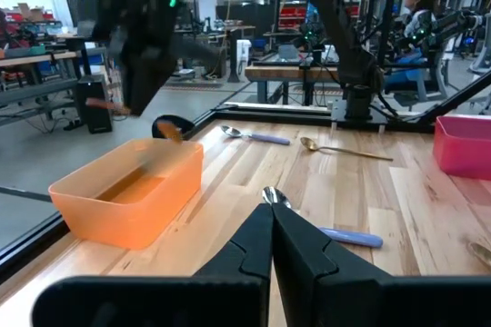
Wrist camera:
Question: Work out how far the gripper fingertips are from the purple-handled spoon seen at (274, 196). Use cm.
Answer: 30.7 centimetres.

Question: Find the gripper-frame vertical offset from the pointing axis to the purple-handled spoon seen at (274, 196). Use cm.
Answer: Down: 12.6 centimetres.

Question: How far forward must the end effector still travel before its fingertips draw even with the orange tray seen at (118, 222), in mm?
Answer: 180 millimetres.

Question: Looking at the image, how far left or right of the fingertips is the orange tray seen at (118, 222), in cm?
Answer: Left: 14.9 centimetres.

